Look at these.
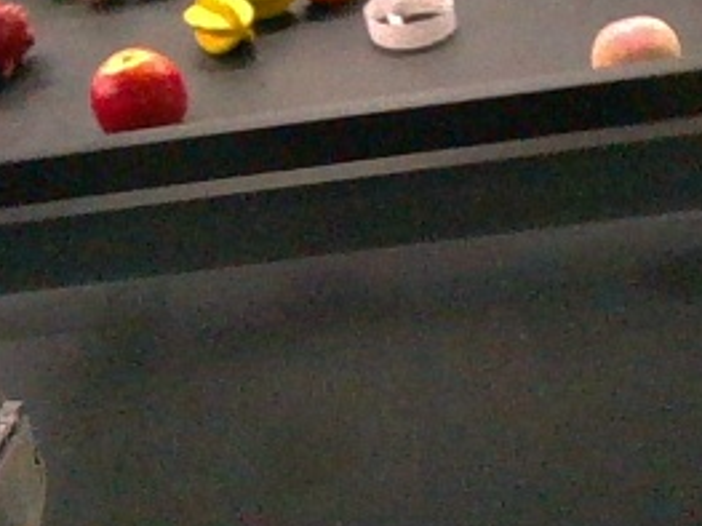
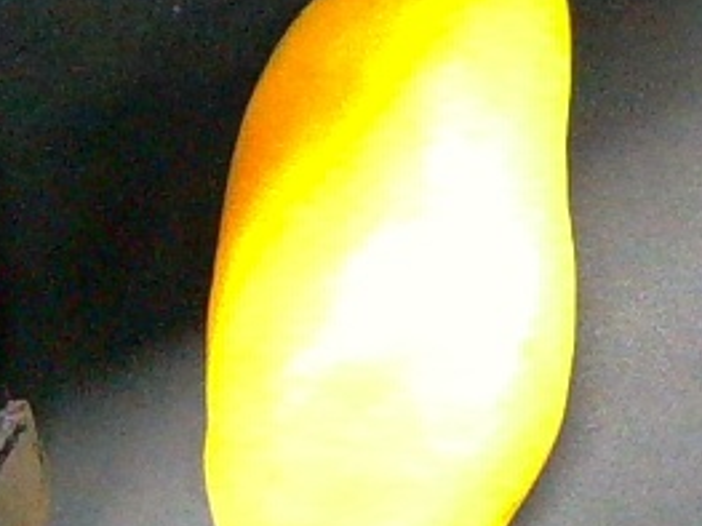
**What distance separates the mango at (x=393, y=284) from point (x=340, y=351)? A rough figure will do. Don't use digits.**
Twelve millimetres

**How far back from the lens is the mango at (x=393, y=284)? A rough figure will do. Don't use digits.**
One hundred fifty-six millimetres

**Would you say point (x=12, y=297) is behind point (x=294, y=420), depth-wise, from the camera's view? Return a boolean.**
True

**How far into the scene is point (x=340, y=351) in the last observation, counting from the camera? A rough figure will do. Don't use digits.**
One hundred fifty-six millimetres

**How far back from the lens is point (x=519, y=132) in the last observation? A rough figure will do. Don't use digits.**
One hundred sixty-two millimetres

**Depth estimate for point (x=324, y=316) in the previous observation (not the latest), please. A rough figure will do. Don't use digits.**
Seven hundred seventy-seven millimetres

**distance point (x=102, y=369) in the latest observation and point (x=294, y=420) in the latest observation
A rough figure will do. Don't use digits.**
Sixty-seven millimetres

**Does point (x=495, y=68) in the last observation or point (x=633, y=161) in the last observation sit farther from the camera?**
Point (x=633, y=161) in the last observation

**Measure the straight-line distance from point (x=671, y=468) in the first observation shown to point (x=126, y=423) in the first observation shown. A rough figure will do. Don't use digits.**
Three hundred fifty-one millimetres

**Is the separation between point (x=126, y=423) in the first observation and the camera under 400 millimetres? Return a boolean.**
False

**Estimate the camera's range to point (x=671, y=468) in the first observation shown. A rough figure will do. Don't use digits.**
Six hundred eighteen millimetres

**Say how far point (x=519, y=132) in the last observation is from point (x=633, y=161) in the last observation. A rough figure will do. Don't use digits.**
Fifty-three millimetres

